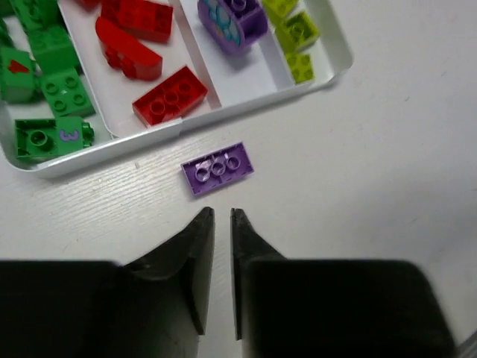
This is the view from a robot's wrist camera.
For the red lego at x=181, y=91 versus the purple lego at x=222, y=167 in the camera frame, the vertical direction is up.
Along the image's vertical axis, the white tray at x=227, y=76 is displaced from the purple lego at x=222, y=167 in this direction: up.
